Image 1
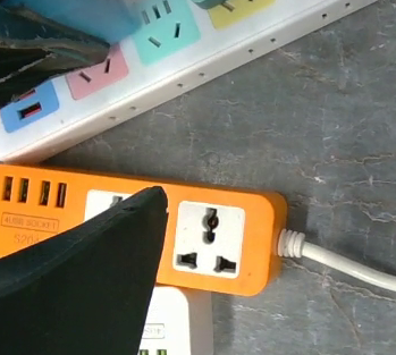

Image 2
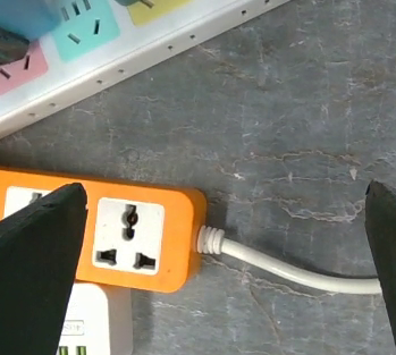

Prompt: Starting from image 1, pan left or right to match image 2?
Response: right

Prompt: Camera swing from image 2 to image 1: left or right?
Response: left

